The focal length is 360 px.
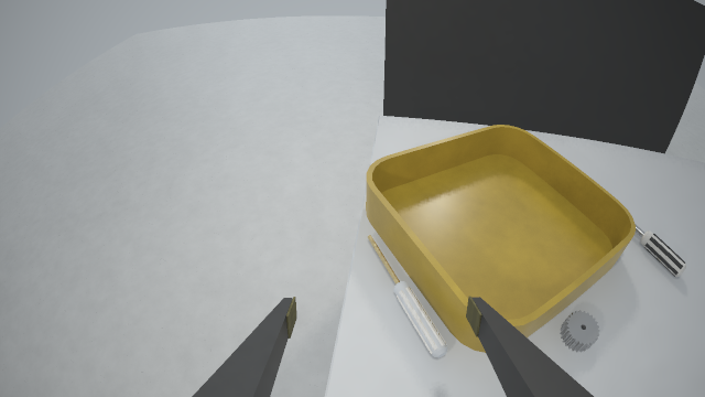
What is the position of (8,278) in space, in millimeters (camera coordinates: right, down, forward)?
(-1778, 413, 1209)

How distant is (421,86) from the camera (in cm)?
80.6

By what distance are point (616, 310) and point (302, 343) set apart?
38.98 inches

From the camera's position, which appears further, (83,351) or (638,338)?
(83,351)

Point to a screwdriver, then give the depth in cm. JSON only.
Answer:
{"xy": [415, 311], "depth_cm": 29.0}

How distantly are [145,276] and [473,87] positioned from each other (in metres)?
1.373

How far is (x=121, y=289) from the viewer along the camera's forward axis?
4.039 feet

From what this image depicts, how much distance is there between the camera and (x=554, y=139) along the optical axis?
0.521 m

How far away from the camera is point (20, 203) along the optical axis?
1645mm

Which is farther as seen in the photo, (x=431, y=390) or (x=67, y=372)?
(x=67, y=372)

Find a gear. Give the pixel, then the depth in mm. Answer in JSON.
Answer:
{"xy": [579, 331], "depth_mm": 260}

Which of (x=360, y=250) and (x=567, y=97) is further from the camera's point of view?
(x=567, y=97)

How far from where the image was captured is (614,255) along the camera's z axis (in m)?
0.280

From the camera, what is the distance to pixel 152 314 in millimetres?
1155

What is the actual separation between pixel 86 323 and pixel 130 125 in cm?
168.5

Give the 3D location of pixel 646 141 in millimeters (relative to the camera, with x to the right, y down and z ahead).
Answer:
(828, -160, 765)

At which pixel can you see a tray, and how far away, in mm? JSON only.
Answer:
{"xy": [496, 226], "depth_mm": 377}

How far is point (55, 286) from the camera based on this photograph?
1211mm

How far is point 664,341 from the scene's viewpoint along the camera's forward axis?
0.814 ft

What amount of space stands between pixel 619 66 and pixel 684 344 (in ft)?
2.290
